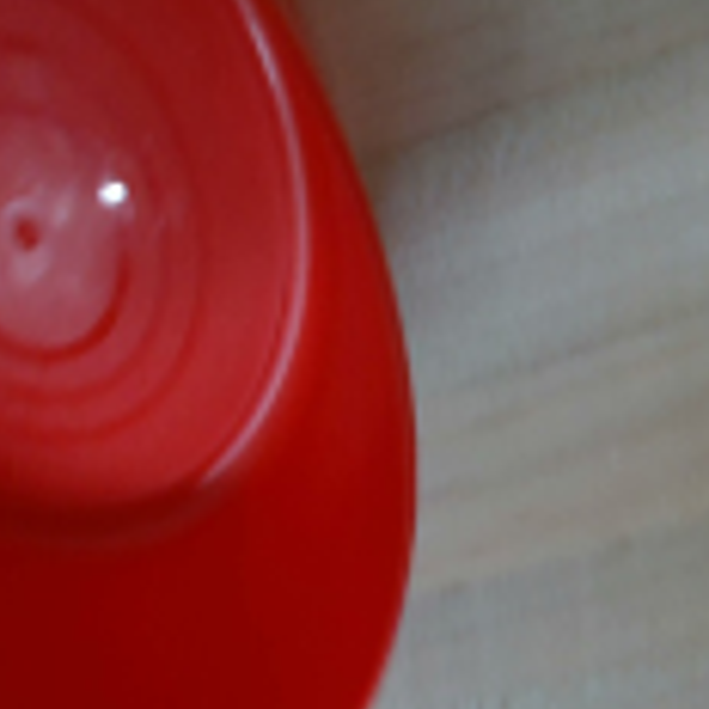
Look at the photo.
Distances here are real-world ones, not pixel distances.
<question>How far apart, point to point, are pixel (485,143) and pixel (467,657)? Tell me briefly.</question>
<answer>Roughly 81 millimetres in a straight line.</answer>
<question>How far off is pixel (467,168) from pixel (424,455)? Tell me briefly.</question>
<answer>40 millimetres</answer>
<question>what depth is pixel (424,455) at
Tell me briefly.</question>
<answer>127 millimetres.</answer>
<question>At what distance from the camera does pixel (498,174) appear? Tell me briefly.</question>
<answer>Roughly 105 millimetres from the viewpoint.</answer>
<question>Tell me if pixel (467,168) is farther away than pixel (467,657). True or false?</question>
<answer>False</answer>
